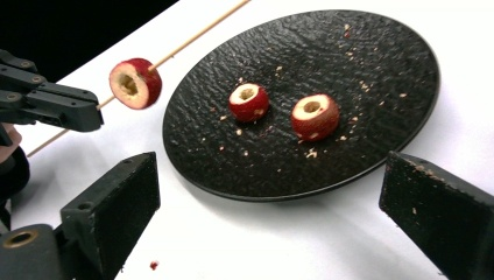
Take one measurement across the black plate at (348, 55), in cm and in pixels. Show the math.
True span ≈ 19.6 cm
Edge pixels: (167, 150), (434, 60)
Span in pixels = √((434 − 167)² + (150 − 60)²) = 282 px
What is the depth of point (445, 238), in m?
0.068
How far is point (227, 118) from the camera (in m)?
0.214
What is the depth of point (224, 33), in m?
0.351
